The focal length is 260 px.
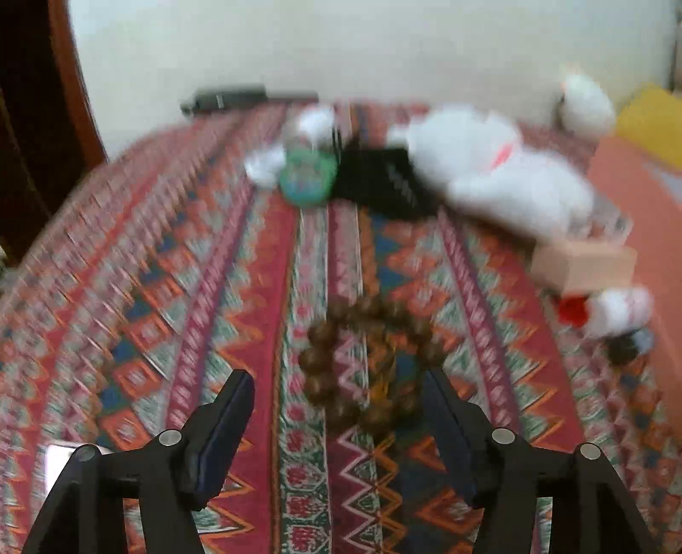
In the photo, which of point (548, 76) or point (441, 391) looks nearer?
point (441, 391)

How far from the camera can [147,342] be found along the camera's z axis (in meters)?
0.194

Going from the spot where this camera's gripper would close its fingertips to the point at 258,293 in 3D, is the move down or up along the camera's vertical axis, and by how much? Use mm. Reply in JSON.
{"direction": "up", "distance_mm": 32}

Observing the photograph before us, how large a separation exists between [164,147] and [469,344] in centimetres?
56.4

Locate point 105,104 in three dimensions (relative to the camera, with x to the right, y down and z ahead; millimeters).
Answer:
(-627, -501, 529)

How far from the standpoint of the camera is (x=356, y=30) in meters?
0.466

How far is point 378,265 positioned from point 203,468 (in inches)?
7.81

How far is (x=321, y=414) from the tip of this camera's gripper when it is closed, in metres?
0.053

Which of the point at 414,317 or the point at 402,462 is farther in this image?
the point at 414,317

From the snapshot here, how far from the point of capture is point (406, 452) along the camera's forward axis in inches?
5.96

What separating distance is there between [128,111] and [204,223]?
2.110 feet

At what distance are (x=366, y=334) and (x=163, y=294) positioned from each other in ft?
0.551

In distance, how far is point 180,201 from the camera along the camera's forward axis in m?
0.316

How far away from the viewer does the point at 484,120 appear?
10.14 inches

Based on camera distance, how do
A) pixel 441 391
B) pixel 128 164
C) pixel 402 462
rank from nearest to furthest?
pixel 441 391, pixel 402 462, pixel 128 164

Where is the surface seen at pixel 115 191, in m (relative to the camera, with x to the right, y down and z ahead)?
(-0.340, -0.151, 0.358)

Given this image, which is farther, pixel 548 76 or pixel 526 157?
pixel 548 76

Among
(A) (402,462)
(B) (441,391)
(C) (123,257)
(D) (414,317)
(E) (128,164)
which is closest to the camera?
(B) (441,391)

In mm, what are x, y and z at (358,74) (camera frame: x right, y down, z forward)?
(46, -467, 540)

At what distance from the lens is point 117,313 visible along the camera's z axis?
8.33 inches

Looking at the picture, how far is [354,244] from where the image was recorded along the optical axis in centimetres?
25.5

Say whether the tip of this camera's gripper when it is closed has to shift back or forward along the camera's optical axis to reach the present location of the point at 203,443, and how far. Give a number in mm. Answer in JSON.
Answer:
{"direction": "back", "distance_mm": 61}

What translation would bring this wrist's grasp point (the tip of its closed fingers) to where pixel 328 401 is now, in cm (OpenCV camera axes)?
(-0.5, 3.1, 3.9)

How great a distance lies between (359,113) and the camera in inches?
18.42

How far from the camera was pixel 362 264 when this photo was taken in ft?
0.786

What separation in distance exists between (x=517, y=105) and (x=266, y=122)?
58.9 cm

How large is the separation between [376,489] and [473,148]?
0.291m
